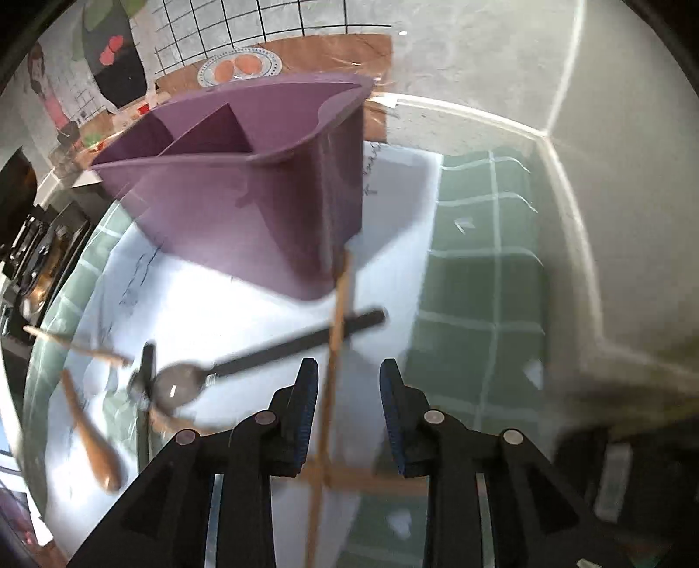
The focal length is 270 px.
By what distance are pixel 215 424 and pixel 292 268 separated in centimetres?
10.3

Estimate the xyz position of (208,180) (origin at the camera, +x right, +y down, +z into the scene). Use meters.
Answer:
(-0.053, -0.044, 0.085)

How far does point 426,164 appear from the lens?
215mm

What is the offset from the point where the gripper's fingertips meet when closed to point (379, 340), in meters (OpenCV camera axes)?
(0.016, -0.012, 0.020)

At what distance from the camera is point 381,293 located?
16.3 centimetres

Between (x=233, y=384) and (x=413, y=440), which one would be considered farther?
(x=233, y=384)

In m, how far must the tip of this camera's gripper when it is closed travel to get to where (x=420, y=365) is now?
0.040

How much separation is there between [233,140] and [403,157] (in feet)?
0.494

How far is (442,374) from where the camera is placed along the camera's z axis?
0.136 metres

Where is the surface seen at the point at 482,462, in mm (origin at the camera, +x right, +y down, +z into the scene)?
(39, 49, 61)

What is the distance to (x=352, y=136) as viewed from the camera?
0.361ft

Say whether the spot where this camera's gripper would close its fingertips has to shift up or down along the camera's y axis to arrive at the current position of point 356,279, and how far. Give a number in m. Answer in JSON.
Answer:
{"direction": "up", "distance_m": 0.047}

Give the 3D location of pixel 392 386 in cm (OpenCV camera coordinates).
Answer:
(1.7, 3.3, 9.6)

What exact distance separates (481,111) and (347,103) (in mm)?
171

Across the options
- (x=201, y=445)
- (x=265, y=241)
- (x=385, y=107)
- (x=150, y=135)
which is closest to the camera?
(x=201, y=445)

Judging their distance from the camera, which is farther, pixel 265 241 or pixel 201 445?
pixel 265 241

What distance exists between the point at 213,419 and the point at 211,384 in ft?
0.072

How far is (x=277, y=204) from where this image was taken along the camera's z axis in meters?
0.089

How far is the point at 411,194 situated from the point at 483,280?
92mm

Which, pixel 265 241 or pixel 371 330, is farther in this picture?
pixel 371 330

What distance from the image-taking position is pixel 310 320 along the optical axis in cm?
15.8

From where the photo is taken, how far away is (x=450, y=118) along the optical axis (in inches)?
7.34

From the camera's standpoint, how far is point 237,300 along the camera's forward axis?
16.7 cm

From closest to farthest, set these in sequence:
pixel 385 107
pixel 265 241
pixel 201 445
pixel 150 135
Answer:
pixel 201 445 < pixel 265 241 < pixel 150 135 < pixel 385 107

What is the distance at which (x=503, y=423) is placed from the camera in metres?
0.113

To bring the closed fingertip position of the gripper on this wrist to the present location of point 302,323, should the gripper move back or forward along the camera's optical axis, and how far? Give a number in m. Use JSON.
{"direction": "forward", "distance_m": 0.028}

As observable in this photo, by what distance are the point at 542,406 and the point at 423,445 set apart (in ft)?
0.299
